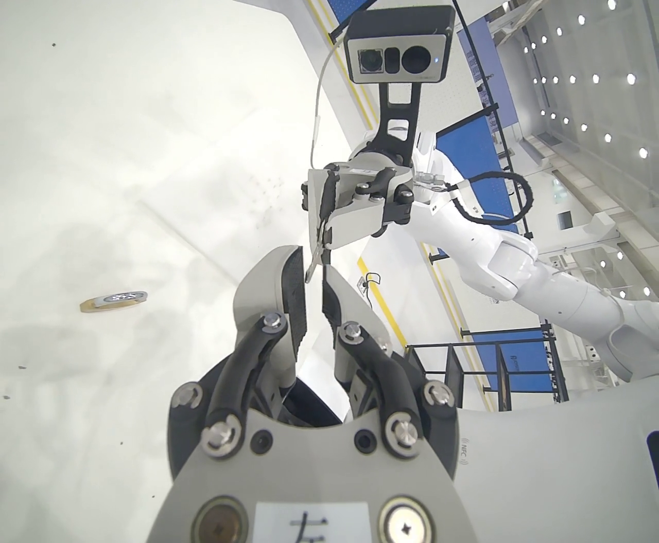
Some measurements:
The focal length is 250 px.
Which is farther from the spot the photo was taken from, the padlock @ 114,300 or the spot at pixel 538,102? the spot at pixel 538,102
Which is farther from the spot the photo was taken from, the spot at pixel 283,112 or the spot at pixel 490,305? the spot at pixel 490,305
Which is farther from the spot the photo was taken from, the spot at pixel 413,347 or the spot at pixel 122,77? the spot at pixel 413,347
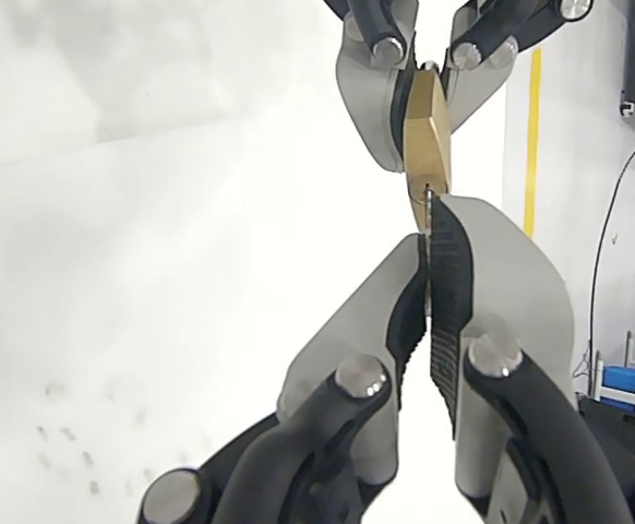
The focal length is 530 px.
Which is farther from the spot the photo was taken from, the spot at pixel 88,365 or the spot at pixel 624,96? the spot at pixel 624,96
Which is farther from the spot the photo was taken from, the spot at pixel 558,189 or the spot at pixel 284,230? the spot at pixel 558,189
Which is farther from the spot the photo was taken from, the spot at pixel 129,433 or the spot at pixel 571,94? the spot at pixel 571,94
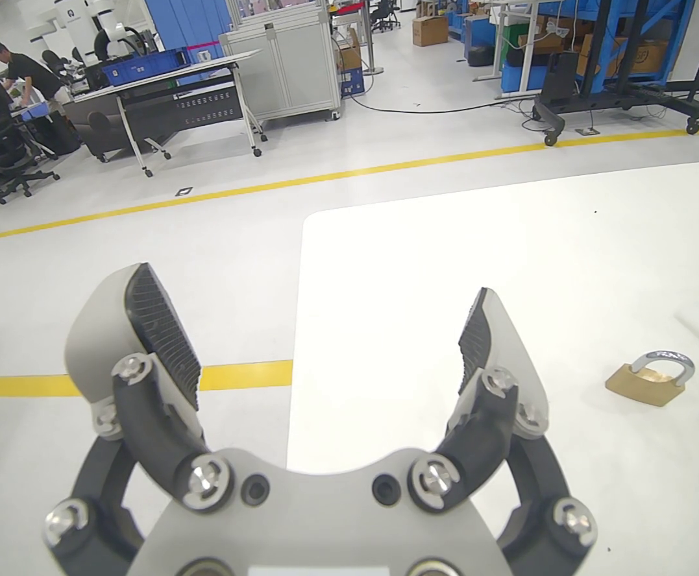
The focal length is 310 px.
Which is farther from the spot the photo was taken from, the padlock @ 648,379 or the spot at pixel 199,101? the spot at pixel 199,101
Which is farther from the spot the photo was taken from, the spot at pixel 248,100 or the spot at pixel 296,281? the spot at pixel 248,100
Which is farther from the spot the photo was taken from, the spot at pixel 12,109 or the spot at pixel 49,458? the spot at pixel 12,109
